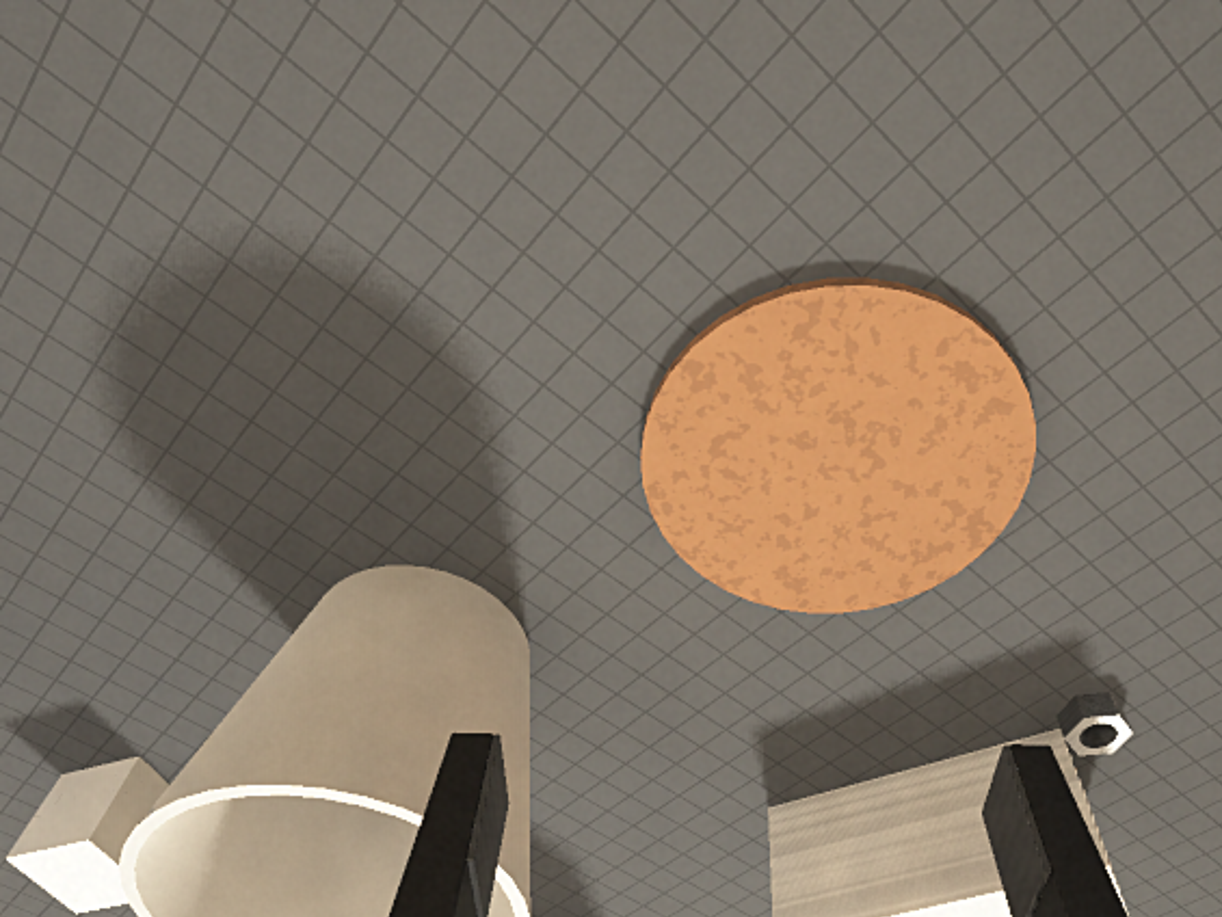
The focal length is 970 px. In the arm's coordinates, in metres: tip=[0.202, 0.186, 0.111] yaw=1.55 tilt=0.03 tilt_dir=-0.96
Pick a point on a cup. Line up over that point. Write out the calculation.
Cup: at (344, 740)
Going straight down, the gripper lands at: (739, 376)
Offset right in the picture ≈ -0.076 m
Offset up in the picture ≈ -0.052 m
Picture right, in the arm's axes = (cos(yaw), sin(yaw)) = (cos(1.55), sin(1.55)) = (0.021, 1.000)
Picture up, in the arm's axes = (-sin(yaw), cos(yaw)) = (-1.000, 0.021)
Move = offset right × picture right + offset up × picture up = -0.076 × (0.021, 1.000) + (-0.052) × (-1.000, 0.021) = (0.050, -0.077) m
Target = tip + move = (0.202, 0.186) + (0.050, -0.077) = (0.252, 0.109) m
Distance to move = √(0.050² + (-0.077)²) = 0.092 m
Already lined up (within 0.02 m)? 0.092 ≥ 0.02, so no
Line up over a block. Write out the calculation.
Block: at (898, 874)
Going straight down, the gripper lands at: (739, 376)
Offset right in the picture ≈ 0.052 m
Offset up in the picture ≈ -0.138 m
Picture right, in the arm's axes = (cos(yaw), sin(yaw)) = (cos(1.55), sin(1.55)) = (0.021, 1.000)
Picture up, in the arm's axes = (-sin(yaw), cos(yaw)) = (-1.000, 0.021)
Move = offset right × picture right + offset up × picture up = 0.052 × (0.021, 1.000) + (-0.138) × (-1.000, 0.021) = (0.139, 0.049) m
Target = tip + move = (0.202, 0.186) + (0.139, 0.049) = (0.341, 0.235) m
Distance to move = √(0.139² + 0.049²) = 0.147 m
Already lined up (within 0.02 m)? 0.147 ≥ 0.02, so no
